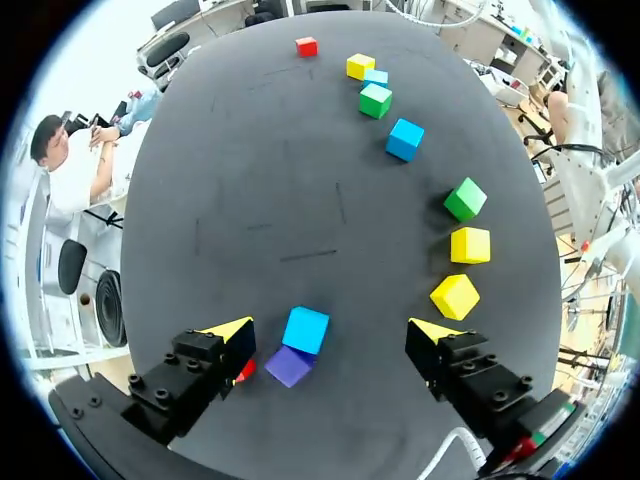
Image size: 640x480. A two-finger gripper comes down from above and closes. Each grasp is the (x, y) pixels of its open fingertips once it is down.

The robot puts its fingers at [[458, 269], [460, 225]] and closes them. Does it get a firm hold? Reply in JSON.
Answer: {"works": true}

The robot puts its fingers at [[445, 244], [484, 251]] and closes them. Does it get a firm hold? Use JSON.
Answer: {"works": true}

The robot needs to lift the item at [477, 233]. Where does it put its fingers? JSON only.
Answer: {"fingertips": [[434, 252], [491, 249]]}

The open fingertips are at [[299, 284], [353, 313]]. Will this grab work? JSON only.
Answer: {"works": false, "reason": "slips"}

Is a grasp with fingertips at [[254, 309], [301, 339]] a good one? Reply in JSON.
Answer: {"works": false, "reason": "finger_hits_object"}

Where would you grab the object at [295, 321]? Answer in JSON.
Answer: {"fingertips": [[276, 330], [329, 357]]}

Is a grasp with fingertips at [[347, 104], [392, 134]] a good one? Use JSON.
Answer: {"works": false, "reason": "finger_hits_object"}

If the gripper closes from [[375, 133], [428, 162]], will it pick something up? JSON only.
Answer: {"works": true}

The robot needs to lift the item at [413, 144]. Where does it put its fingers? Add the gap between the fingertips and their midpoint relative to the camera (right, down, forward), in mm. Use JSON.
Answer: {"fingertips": [[381, 134], [423, 156]], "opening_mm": 52, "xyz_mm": [81, -110, 205]}

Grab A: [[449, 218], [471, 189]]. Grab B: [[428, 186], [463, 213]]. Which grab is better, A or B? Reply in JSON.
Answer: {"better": "A", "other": "finger_hits_object"}

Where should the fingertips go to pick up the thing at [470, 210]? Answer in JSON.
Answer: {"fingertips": [[443, 190], [475, 219]]}

